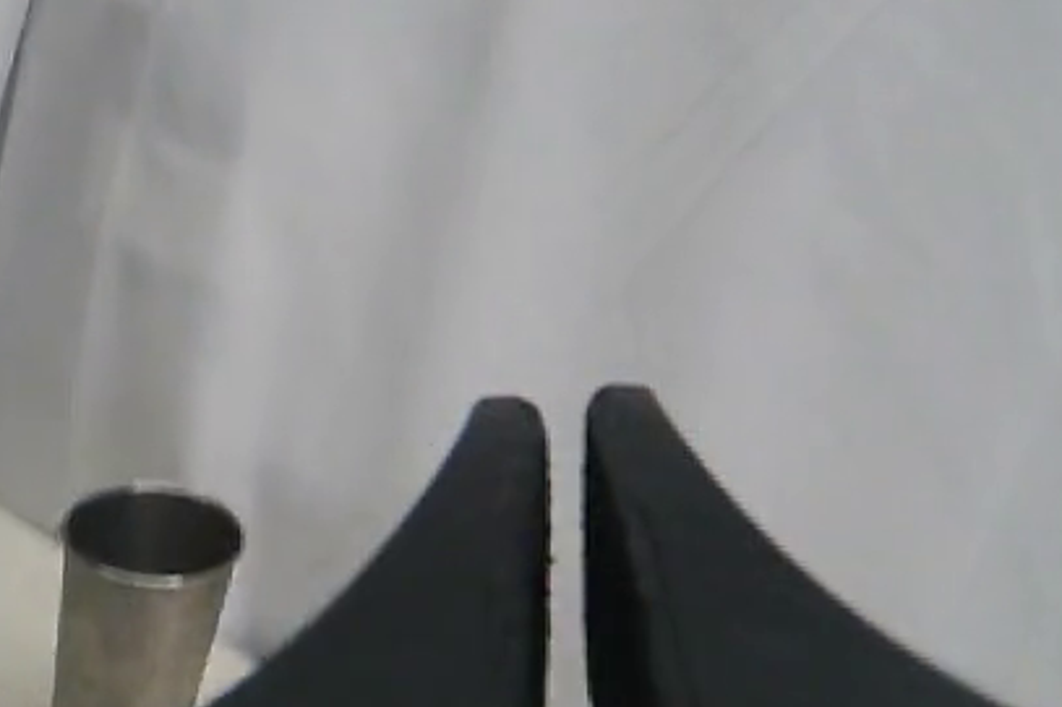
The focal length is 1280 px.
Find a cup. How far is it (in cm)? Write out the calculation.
Location: (144, 614)
Opposite edges: (57, 633), (211, 642)
Span in the image = √((211 − 57)² + (642 − 633)²) = 154 px
True span ≈ 7.5 cm
Distance from the camera = focal length × true span / span in the image = 1280 × 7.5 / 154 = 62.3 cm
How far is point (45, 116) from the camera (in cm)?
76.5
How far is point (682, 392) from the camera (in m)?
0.642
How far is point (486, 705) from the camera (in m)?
0.065
